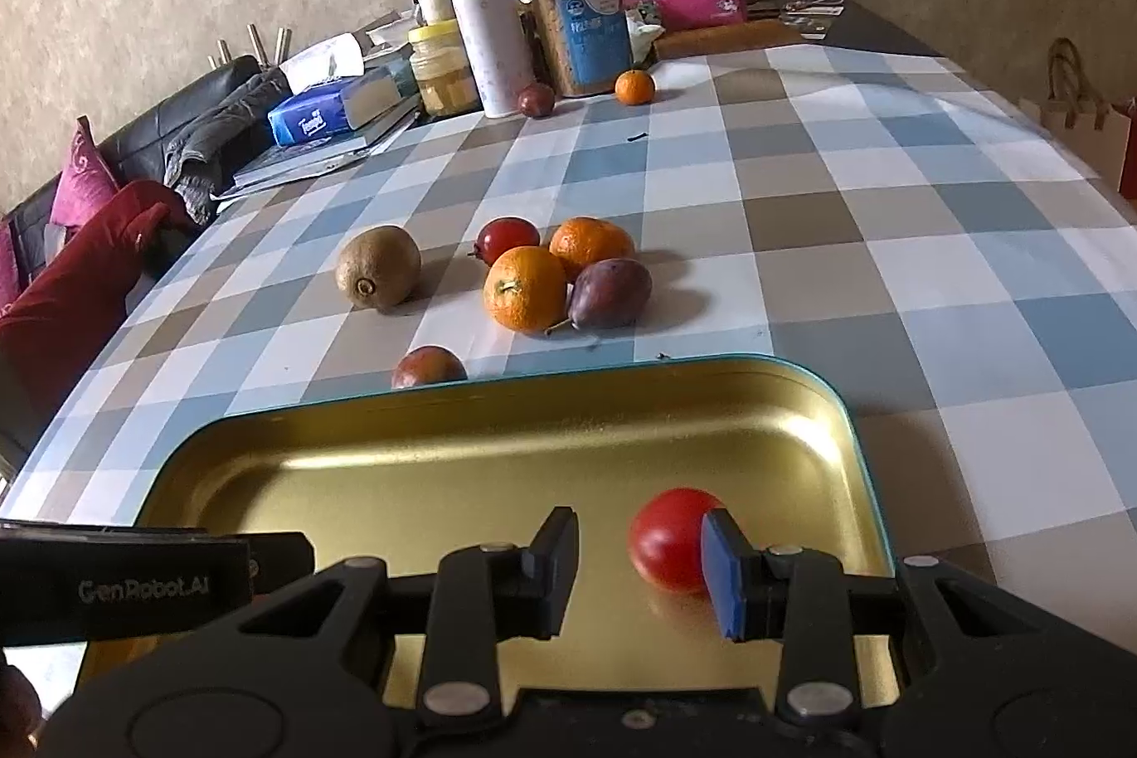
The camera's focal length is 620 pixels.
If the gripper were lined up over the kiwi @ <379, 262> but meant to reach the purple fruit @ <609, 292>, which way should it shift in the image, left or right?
right

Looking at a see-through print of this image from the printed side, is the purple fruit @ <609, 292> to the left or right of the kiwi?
right

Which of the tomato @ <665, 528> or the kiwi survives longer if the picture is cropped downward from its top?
the tomato

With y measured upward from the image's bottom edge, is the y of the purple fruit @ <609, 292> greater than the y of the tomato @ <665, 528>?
yes

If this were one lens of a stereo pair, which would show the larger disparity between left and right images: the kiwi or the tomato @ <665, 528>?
the tomato

